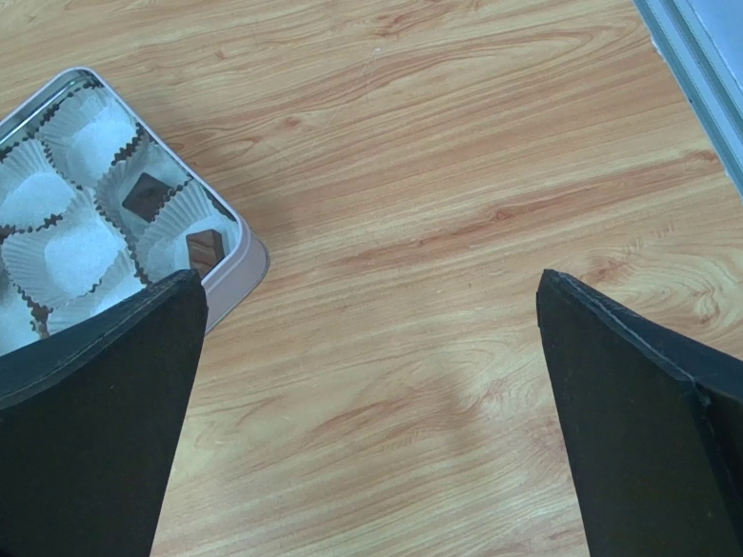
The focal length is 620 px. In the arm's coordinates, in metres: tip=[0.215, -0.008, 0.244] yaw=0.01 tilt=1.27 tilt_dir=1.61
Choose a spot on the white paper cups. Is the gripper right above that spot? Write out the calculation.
White paper cups: at (78, 254)
Going straight down, the gripper lands at: (407, 391)
Gap right in the image: about -0.201 m
Gap up in the image: about 0.081 m
Image right, in the arm's axes = (cos(yaw), sin(yaw)) = (cos(0.01), sin(0.01)) = (1.000, 0.010)
Image up, in the arm's axes = (-sin(yaw), cos(yaw)) = (-0.010, 1.000)
Move = gap right * image right + gap up * image up = -0.201 * (1.000, 0.010) + 0.081 * (-0.010, 1.000) = (-0.202, 0.079) m
Target = tip + move = (0.215, -0.008) + (-0.202, 0.079) = (0.013, 0.071) m
Length of the move = sqrt((-0.202)^2 + 0.079^2) = 0.217 m
Lined up (within 0.02 m)? 0.217 >= 0.02, so no
